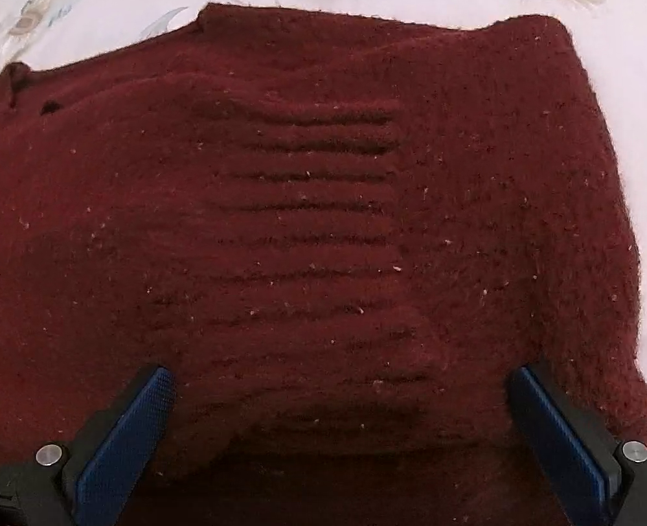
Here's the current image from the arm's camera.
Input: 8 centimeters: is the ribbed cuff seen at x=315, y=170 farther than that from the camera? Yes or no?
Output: Yes
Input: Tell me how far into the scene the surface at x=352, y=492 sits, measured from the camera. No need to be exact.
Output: The camera is 4 inches from the surface at x=352, y=492.
